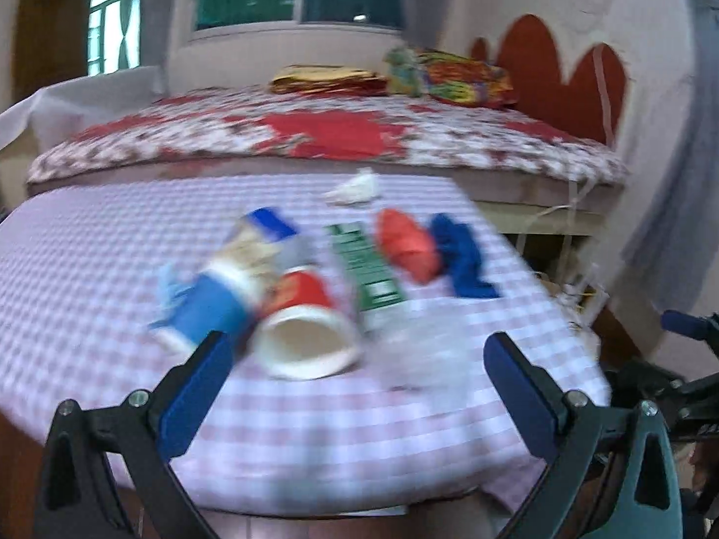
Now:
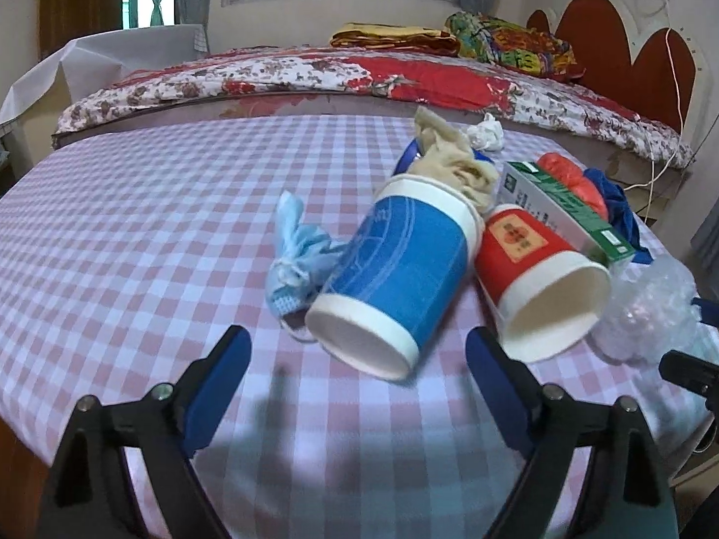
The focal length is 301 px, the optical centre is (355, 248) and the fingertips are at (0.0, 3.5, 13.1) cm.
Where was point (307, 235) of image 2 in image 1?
[179, 289]
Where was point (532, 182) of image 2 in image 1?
[335, 243]
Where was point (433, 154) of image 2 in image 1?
[236, 237]
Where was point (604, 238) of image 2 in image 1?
[366, 290]
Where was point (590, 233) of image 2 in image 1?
[361, 286]
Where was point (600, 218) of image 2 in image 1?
[391, 269]
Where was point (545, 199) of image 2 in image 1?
[340, 258]
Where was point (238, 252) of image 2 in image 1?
[147, 299]
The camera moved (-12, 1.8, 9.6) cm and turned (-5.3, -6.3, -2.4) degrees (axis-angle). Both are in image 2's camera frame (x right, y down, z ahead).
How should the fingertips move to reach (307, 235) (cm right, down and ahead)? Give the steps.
In image 1: (179, 289)
Lens distortion: too large to triangulate
Estimated depth ~ 18.2 cm
Right of the camera = (x - centre x) * depth / focal length = (307 - 355) * 18.2 / 301 = -2.9 cm
Down from the camera = (y - centre y) * depth / focal length = (235 - 248) * 18.2 / 301 = -0.8 cm
From the fingertips = (right, down, depth) - fingertips = (-2.9, -0.8, 18.2) - (0.0, 3.5, 13.1) = (-2.9, -4.3, 5.1) cm
Between the fingers? no
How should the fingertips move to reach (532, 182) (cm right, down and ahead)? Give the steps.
In image 1: (335, 243)
Lens distortion: too large to triangulate
Estimated depth ~ 19.9 cm
Right of the camera ~ 13.7 cm
Down from the camera ~ -5.1 cm
From the fingertips = (right, down, depth) - fingertips = (13.7, -5.1, 19.9) - (0.0, 3.5, 13.1) = (13.7, -8.6, 6.8) cm
Between the fingers? no
